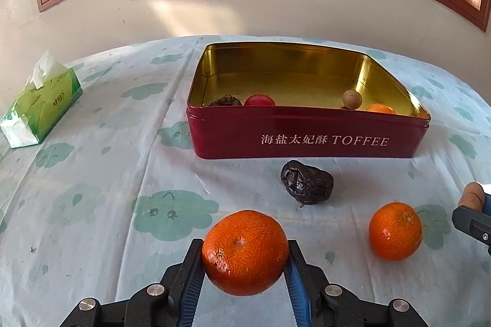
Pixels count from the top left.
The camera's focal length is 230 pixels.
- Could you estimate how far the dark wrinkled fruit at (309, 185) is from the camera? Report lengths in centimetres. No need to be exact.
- 15 centimetres
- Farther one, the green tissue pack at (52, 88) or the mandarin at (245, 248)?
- the green tissue pack
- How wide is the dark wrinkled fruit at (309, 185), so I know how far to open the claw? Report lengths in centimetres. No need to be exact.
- 3 centimetres
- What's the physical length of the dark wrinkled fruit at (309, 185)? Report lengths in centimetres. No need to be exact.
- 4 centimetres
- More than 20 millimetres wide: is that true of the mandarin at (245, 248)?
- yep
